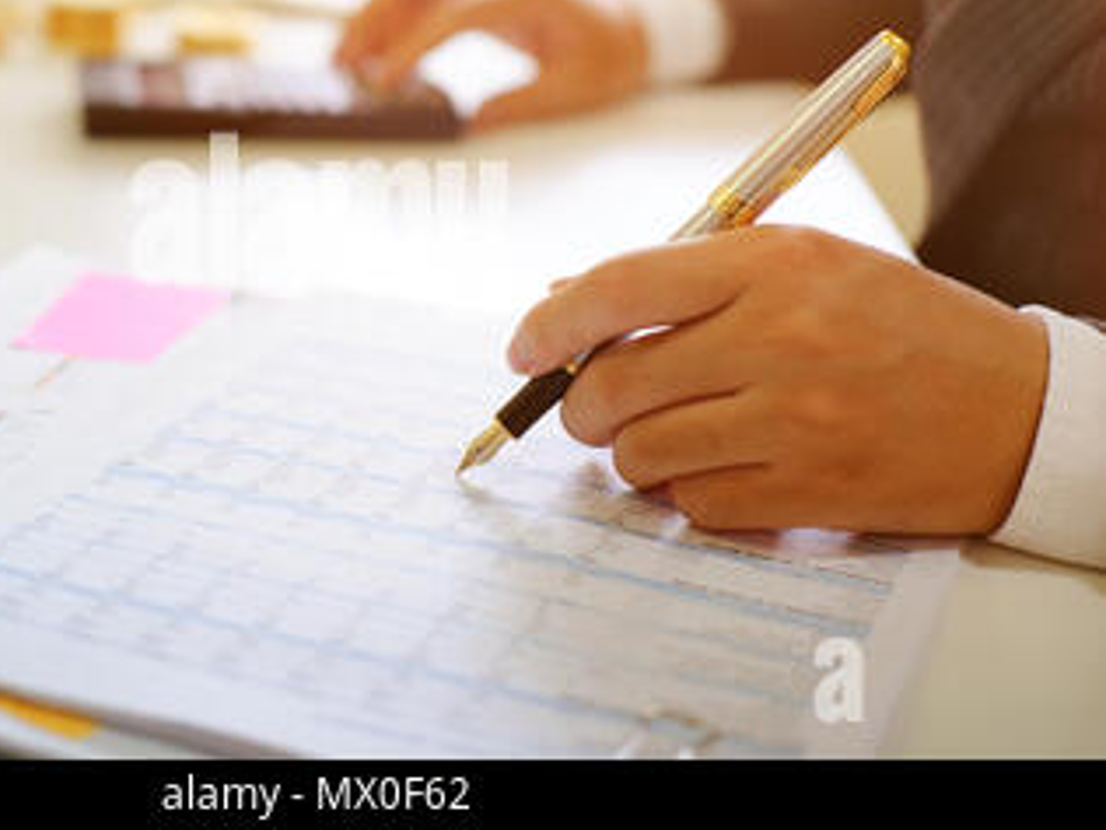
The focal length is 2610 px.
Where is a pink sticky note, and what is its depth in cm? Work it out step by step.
Pixel: (120, 320)
Endpoints: (19, 337), (222, 302)
Size in the image = sqrt((222 - 19)^2 + (337 - 302)^2) = 206 px
Actual size: about 5.4 cm
Depth = focal length * actual size / size in the image = 2610 * 5.4 / 206 = 68.4 cm
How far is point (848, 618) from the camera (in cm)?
54.8
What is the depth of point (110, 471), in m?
0.589
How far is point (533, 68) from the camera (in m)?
0.900
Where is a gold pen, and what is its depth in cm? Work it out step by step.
Pixel: (736, 204)
Endpoints: (456, 474), (904, 40)
Size in the image = sqrt((904 - 456)^2 + (474 - 40)^2) = 624 px
Actual size: about 14.7 cm
Depth = focal length * actual size / size in the image = 2610 * 14.7 / 624 = 61.5 cm
